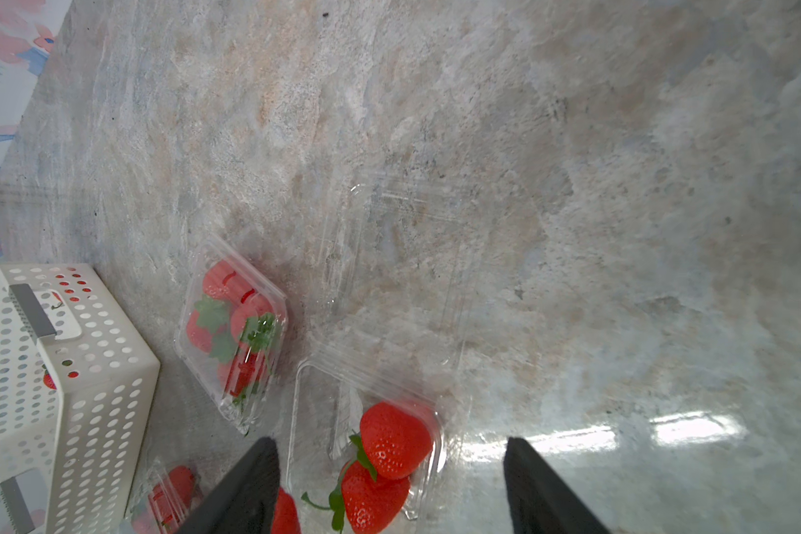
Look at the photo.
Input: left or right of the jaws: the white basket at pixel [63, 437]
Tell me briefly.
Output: From what I can see, left.
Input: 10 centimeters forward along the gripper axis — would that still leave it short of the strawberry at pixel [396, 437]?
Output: nope
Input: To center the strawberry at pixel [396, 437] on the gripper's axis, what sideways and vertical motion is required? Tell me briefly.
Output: It's 0.1 centimeters left and 7.2 centimeters down.
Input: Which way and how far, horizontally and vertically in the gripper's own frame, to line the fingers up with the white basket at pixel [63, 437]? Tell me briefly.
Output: You'd move 30.6 centimeters left and 17.9 centimeters down.
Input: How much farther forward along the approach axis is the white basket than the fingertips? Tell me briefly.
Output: About 14.1 centimeters along the axis.
